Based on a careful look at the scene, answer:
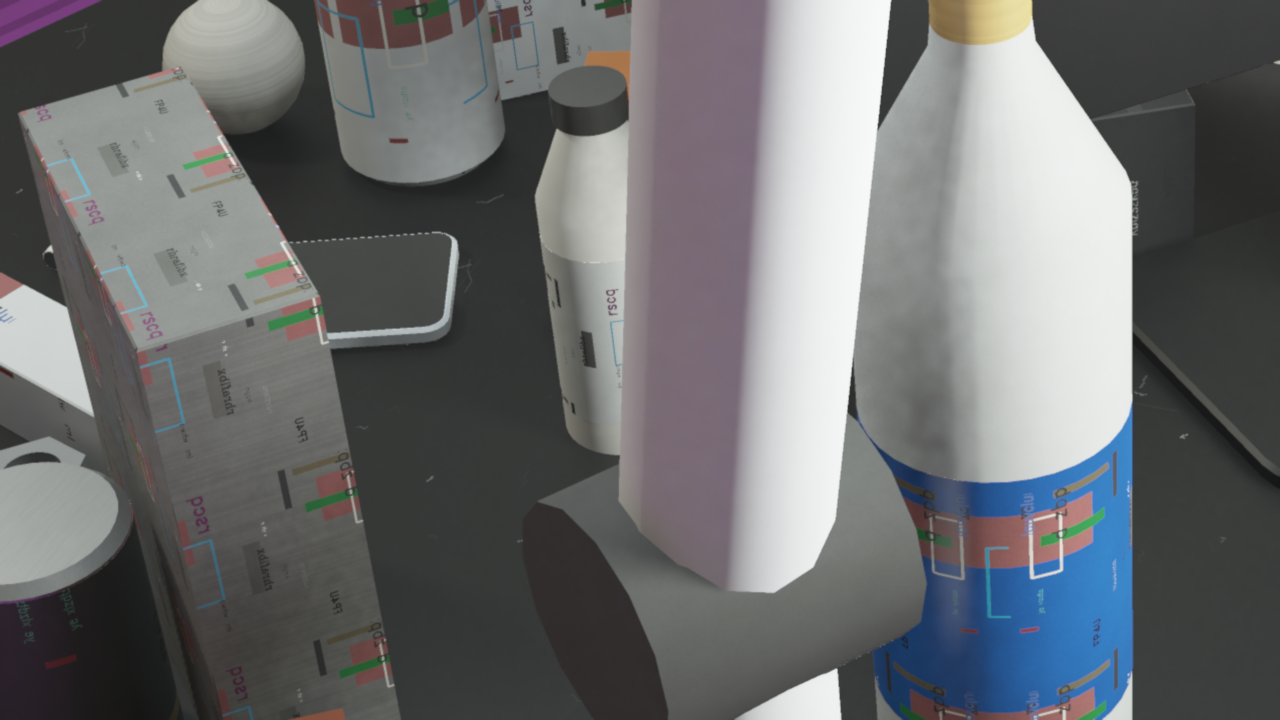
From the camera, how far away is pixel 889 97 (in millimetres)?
1093

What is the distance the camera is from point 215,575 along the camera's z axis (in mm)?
1017

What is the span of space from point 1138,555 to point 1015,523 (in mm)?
206

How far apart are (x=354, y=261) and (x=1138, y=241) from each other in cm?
34.0

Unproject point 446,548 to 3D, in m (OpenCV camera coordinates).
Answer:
(-0.075, 0.073, 1.203)

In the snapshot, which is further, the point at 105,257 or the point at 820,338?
the point at 105,257

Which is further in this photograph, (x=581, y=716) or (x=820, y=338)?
(x=581, y=716)

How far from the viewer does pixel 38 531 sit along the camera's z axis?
105.8cm

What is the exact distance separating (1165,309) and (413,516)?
1.049 feet

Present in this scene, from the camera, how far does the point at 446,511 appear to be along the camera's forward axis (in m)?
1.222

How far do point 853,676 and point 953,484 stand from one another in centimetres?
17.8

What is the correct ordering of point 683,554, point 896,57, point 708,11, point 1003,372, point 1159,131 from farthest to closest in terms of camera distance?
point 1159,131 → point 896,57 → point 1003,372 → point 683,554 → point 708,11

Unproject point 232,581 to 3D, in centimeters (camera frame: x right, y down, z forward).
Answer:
(-13.5, 7.3, 102.1)

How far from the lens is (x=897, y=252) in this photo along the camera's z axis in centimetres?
92.4

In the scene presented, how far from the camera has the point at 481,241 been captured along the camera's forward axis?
137.4cm

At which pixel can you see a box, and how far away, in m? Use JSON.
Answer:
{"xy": [213, 404], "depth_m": 0.980}

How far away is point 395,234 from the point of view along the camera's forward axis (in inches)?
54.54

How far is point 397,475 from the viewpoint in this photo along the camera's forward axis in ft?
4.080
